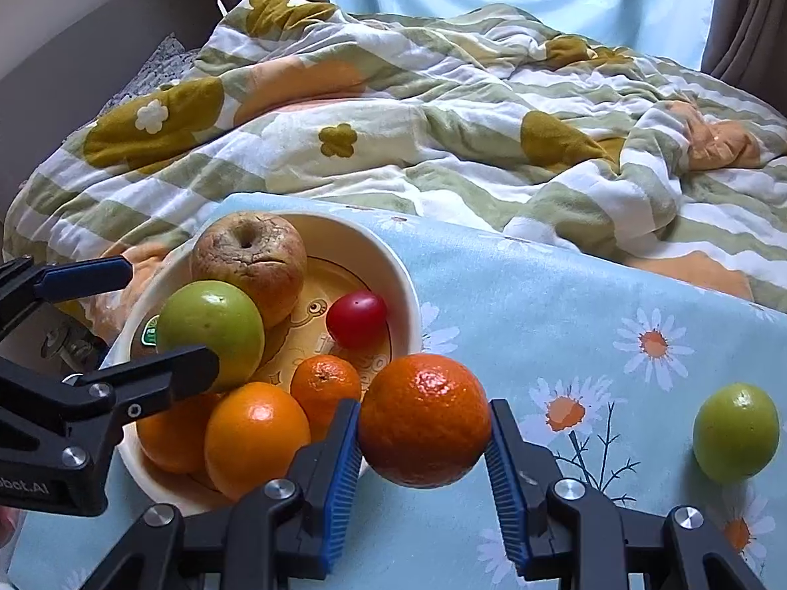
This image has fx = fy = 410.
If the smaller green fruit at <736, 432> shifted slightly right in the frame, would the horizontal distance between the smaller green fruit at <736, 432> and the mandarin at <424, 420> shrink?
(A) no (B) yes
Answer: A
If the mandarin at <424, 420> and the smaller green fruit at <736, 432> were towed in a line straight toward the camera, would the smaller green fruit at <736, 432> be in front?
(A) no (B) yes
Answer: A
If tape were laid horizontally from the left edge of the picture, which would it reach using less tape, the smaller green fruit at <736, 432> or the mandarin at <424, 420>?
(A) the smaller green fruit (B) the mandarin
Answer: B
Would the smaller green fruit at <736, 432> lead if the smaller green fruit at <736, 432> and the mandarin at <424, 420> got reeled in toward the camera together?
(A) yes (B) no
Answer: B
